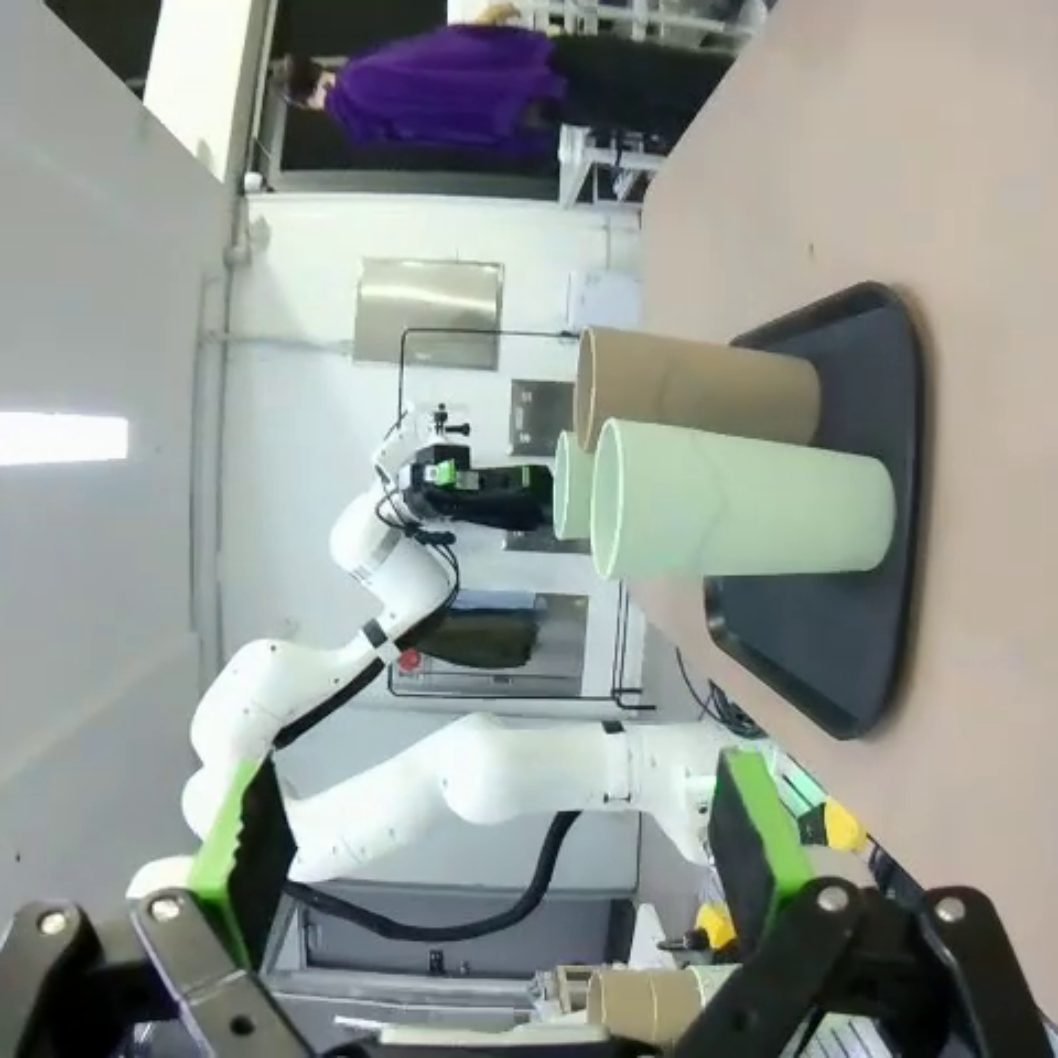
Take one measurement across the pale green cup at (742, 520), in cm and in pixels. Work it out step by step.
Physical size ≈ 7.0 cm
Edge pixels: (742, 439), (742, 574)
Size in the image = 574 − 439 = 135 px
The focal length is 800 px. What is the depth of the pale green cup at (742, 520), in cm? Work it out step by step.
Depth = focal length × physical size ÷ size in the image = 800 × 7.0 ÷ 135 = 41.5 cm
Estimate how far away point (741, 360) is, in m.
0.495
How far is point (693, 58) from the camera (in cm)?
202.8
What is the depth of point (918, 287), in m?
0.369
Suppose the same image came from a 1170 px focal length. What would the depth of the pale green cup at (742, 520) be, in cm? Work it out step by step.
Depth = focal length × physical size ÷ size in the image = 1170 × 7.0 ÷ 135 = 60.7 cm
